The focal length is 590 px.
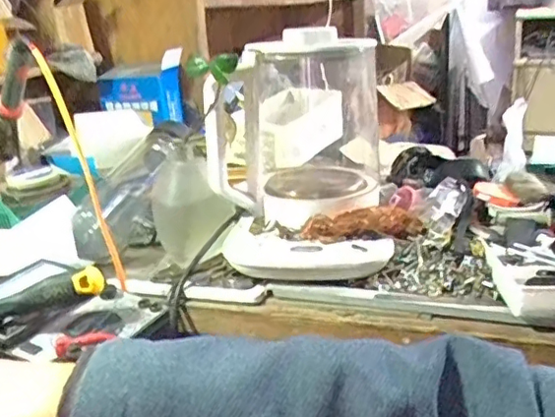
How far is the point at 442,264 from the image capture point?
54.9cm

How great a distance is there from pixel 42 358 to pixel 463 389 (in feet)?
1.054

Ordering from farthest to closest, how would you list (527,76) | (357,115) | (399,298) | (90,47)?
(527,76) > (90,47) > (357,115) > (399,298)

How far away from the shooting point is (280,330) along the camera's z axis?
1.741 ft

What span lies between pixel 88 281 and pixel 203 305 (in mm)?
129

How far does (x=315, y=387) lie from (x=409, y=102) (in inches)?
66.02

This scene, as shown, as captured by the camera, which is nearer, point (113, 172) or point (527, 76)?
point (113, 172)

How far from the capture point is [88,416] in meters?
0.260

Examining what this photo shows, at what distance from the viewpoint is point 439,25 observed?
6.543ft

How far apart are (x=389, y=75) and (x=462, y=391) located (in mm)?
1702

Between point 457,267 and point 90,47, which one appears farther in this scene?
point 90,47

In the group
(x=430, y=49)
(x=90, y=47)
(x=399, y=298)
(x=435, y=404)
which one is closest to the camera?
(x=435, y=404)

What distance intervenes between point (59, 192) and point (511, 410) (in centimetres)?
53.8

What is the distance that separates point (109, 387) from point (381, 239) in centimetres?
35.2

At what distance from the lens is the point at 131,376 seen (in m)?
0.273

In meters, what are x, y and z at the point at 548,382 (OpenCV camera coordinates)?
(0.120, 0.077, 0.259)

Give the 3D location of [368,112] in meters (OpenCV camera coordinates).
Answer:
(0.104, -0.110, 0.671)

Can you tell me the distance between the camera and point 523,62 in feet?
7.691

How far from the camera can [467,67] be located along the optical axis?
2.102m

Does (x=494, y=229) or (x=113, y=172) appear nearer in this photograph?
(x=494, y=229)

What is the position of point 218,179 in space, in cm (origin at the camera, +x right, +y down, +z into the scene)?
(-6.0, -3.0, 60.1)

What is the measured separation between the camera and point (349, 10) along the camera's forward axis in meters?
1.914

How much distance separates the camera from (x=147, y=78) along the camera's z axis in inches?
40.06
